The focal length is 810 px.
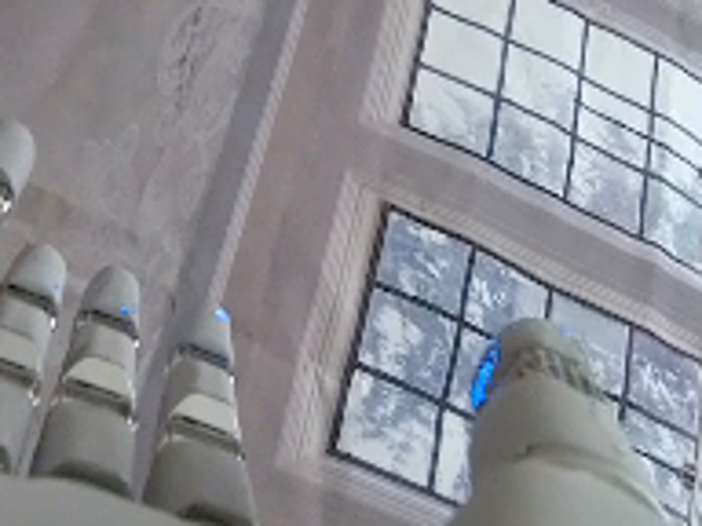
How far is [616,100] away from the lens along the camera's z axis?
71.5 centimetres

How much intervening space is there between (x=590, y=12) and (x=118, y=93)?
16.15 inches

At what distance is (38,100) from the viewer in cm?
50.4

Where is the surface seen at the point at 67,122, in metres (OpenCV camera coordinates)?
(-0.186, -0.086, 0.507)

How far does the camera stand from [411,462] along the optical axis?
523mm

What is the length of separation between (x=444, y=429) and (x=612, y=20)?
0.381 meters

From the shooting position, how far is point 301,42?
60.4 centimetres

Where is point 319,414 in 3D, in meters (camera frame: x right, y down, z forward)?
(-0.023, 0.087, 0.506)

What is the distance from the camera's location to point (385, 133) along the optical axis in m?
0.602

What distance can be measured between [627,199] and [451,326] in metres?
0.197

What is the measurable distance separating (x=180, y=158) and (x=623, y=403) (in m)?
0.342

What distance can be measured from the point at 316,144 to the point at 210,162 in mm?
79

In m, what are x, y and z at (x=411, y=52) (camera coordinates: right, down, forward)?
(0.038, -0.145, 0.640)

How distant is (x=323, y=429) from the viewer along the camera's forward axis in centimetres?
50.5

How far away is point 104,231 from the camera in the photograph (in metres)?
0.490

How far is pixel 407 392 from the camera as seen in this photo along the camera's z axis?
0.538m

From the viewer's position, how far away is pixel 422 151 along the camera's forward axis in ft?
1.997
